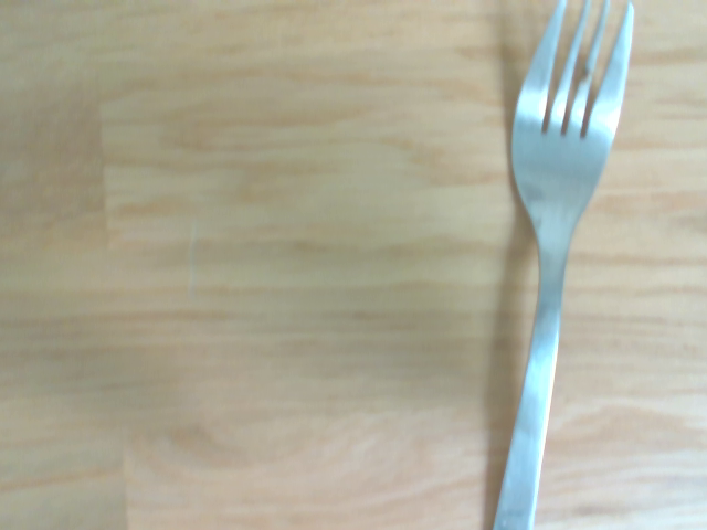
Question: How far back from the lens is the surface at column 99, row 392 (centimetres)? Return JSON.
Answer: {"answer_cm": 19.4}

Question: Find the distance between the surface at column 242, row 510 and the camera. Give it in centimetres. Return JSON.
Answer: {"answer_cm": 19.4}

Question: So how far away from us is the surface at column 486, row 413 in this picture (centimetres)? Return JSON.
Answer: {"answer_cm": 19.5}

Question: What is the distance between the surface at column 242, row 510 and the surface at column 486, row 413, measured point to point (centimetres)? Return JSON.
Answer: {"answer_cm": 7.6}

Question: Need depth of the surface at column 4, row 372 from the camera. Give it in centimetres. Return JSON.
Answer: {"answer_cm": 19.4}

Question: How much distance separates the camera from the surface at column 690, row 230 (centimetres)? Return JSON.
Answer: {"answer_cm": 19.8}

